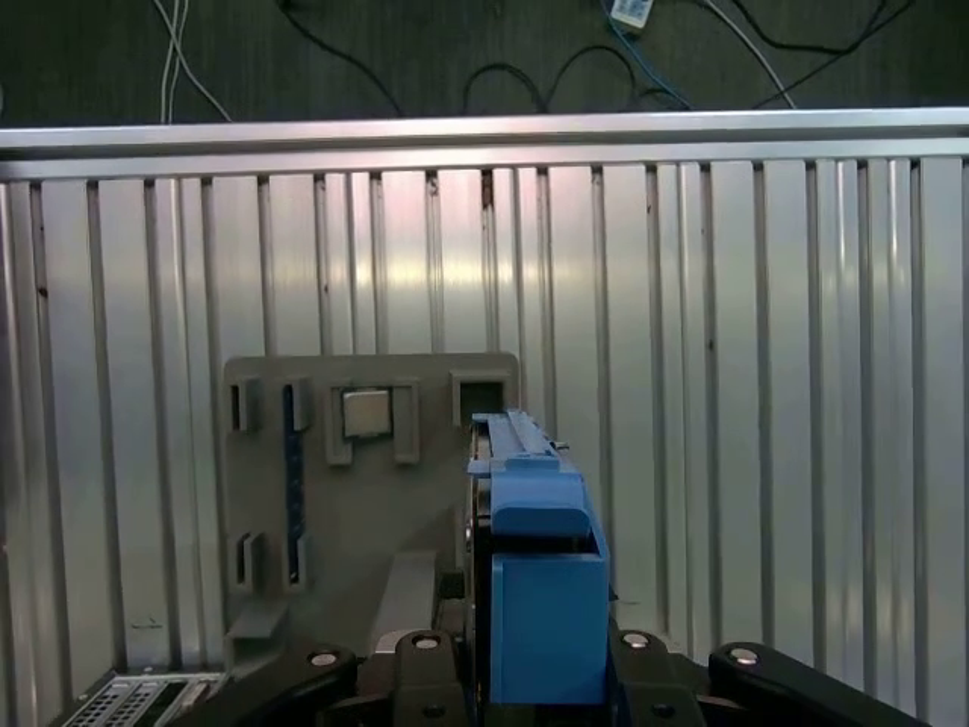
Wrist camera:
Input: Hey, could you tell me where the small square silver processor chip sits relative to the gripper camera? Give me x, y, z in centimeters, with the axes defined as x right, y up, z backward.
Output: (-8.0, -2.9, -41.7)
